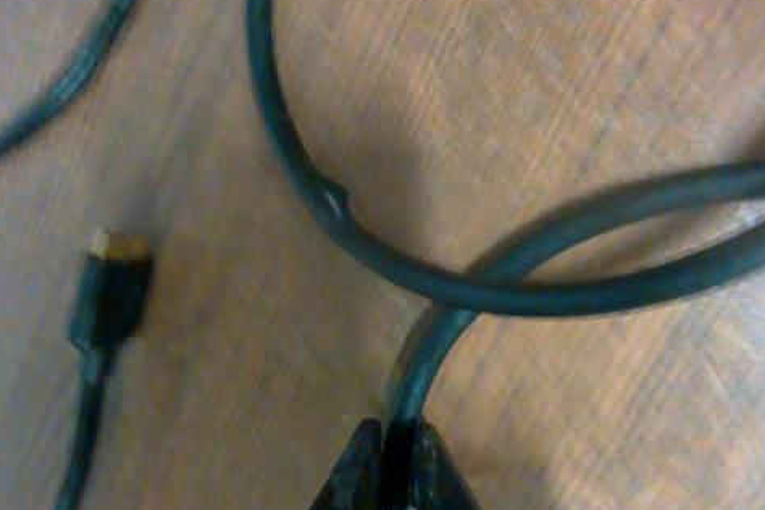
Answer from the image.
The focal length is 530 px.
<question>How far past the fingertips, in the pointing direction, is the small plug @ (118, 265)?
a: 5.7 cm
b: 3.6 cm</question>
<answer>b</answer>
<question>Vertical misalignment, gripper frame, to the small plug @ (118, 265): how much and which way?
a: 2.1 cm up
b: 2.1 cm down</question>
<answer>a</answer>
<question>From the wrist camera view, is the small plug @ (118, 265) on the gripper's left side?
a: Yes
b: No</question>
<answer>a</answer>
